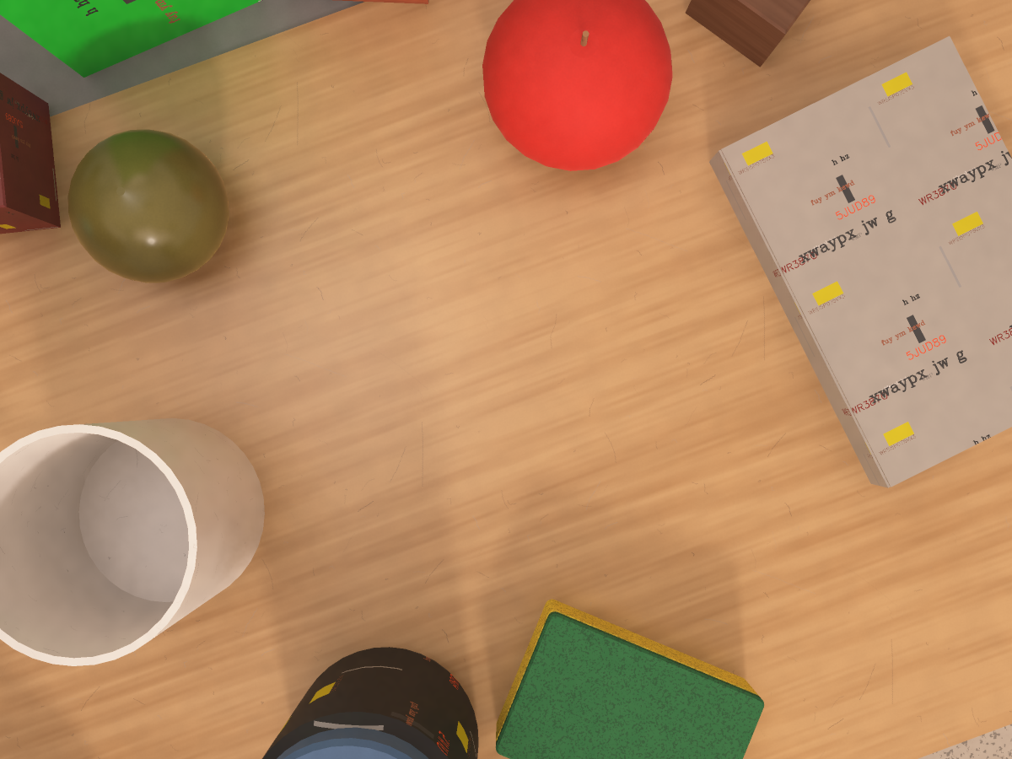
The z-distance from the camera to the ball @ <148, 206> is 40.0 centimeters.
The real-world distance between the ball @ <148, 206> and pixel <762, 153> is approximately 26.8 centimeters.
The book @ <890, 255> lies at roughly 44.2 centimeters from the camera.
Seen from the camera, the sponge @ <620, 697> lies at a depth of 42.8 centimeters.
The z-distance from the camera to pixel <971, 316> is 44.2 centimeters.
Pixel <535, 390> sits 46.3 centimeters from the camera.
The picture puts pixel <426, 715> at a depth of 38.1 centimeters.
